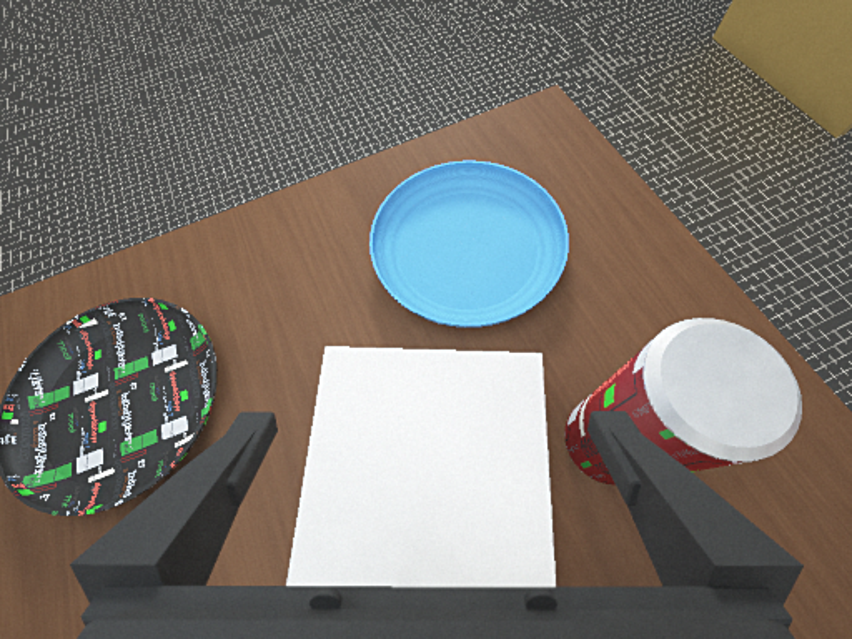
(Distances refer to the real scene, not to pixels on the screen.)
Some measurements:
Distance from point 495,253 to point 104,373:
0.302m
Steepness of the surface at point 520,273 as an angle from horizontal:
1°
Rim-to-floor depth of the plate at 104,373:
0.014m
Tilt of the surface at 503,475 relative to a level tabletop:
0°
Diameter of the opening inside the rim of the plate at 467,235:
0.144m
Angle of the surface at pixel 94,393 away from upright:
90°
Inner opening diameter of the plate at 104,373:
0.143m
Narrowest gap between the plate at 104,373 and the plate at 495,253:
0.125m
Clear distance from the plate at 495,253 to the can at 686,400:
0.069m
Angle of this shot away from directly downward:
25°
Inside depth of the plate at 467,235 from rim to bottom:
0.016m
